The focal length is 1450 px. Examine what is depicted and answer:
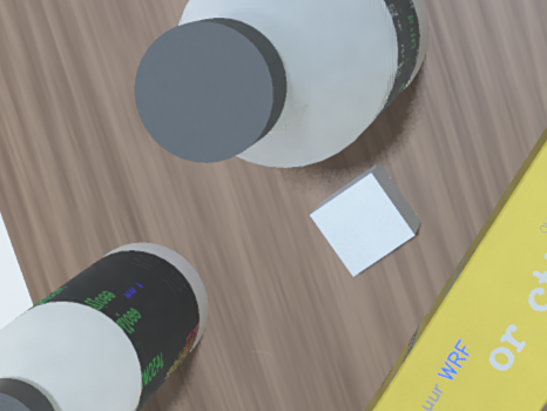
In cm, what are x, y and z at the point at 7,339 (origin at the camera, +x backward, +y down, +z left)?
(-44.5, 4.1, 8.1)

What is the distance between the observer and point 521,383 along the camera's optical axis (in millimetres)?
502

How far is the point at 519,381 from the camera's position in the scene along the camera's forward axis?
50.2 cm

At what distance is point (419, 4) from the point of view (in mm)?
506

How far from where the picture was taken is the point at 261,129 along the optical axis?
1.004 ft

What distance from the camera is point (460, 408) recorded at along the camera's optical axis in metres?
0.507

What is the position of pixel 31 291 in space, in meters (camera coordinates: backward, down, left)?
(-0.571, 0.034, 0.095)

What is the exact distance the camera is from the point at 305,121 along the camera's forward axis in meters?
0.364

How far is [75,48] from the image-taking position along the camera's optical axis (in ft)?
1.805

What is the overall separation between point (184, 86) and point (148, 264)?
0.228 metres

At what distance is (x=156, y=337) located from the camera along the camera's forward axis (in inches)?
19.22

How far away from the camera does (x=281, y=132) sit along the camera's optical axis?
1.188 feet

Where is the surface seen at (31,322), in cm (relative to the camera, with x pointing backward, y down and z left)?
(-44.9, 3.6, 7.4)
